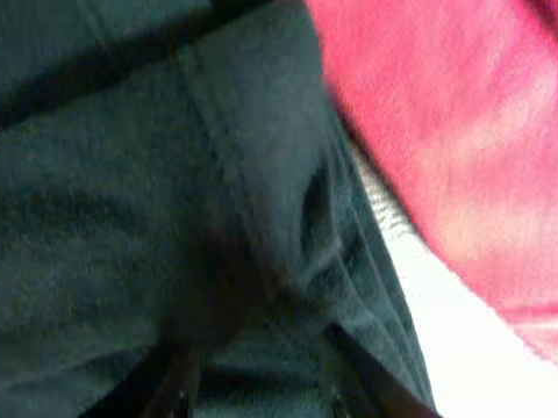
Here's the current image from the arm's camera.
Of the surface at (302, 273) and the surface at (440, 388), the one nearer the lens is the surface at (302, 273).
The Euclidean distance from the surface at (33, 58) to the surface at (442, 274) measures 10.5 cm.
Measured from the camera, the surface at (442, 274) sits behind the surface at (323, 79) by 2.6 cm.
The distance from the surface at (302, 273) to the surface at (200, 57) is 4.9 cm.
